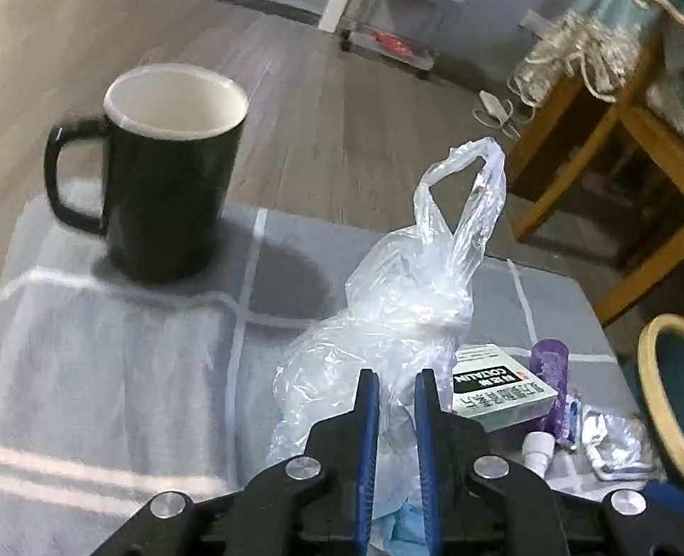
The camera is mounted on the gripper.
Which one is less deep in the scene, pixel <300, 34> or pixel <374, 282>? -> Pixel <374, 282>.
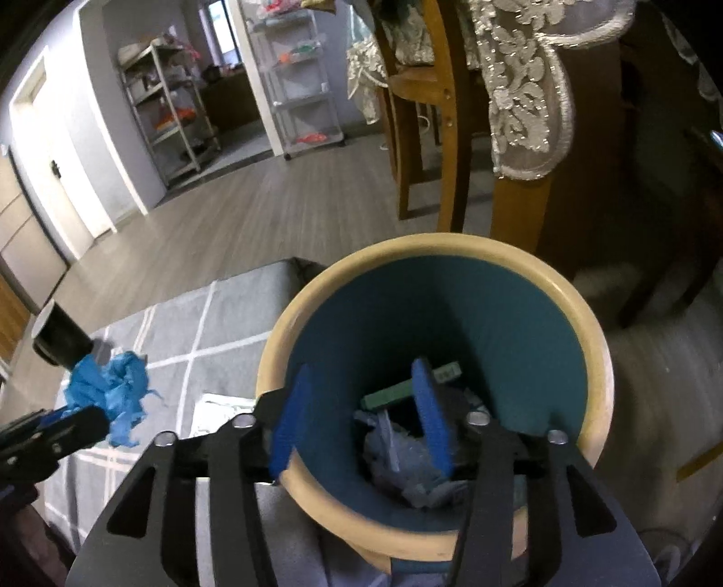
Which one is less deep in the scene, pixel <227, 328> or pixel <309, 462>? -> Pixel <309, 462>.
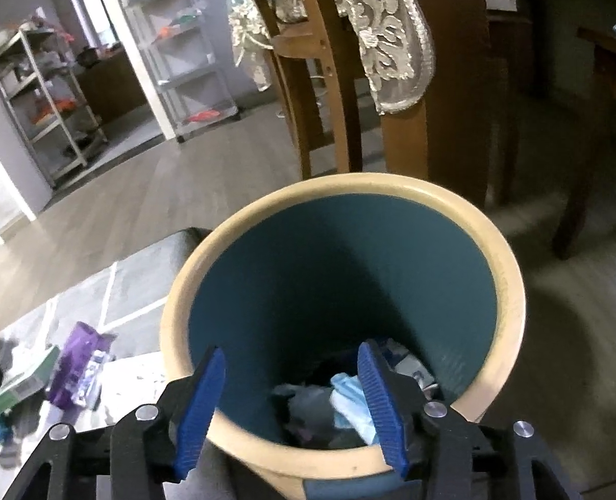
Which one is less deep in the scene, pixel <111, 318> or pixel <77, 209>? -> Pixel <111, 318>.
